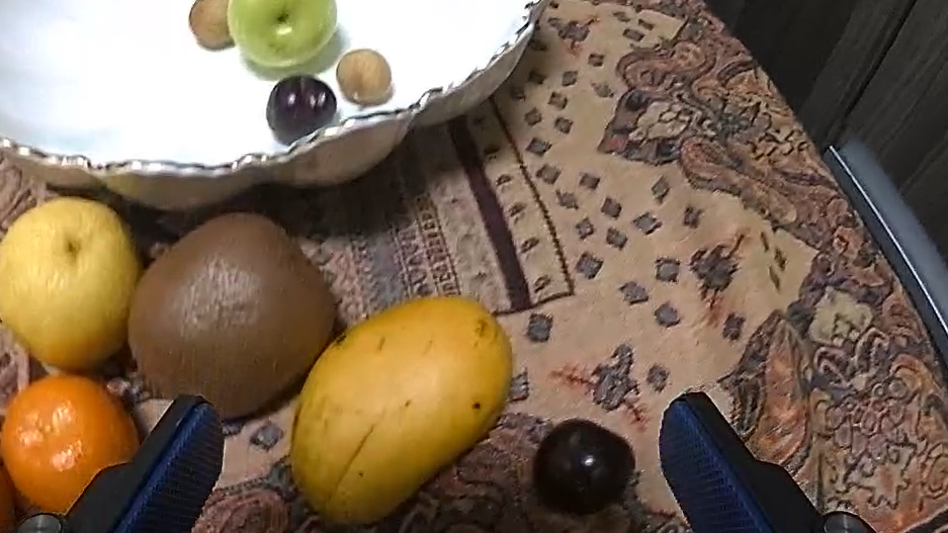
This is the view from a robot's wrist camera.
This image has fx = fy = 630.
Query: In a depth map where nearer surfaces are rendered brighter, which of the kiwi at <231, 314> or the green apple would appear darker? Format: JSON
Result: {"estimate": "the green apple"}
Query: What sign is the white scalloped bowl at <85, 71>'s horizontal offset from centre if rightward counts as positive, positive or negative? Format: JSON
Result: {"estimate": "negative"}
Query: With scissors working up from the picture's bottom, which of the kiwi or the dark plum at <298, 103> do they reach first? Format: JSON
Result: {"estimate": "the kiwi"}
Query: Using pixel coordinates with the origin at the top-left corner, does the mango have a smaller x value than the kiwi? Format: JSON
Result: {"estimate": "no"}
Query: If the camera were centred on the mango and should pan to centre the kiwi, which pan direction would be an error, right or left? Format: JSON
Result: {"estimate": "right"}
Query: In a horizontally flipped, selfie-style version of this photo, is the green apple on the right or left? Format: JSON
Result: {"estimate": "right"}
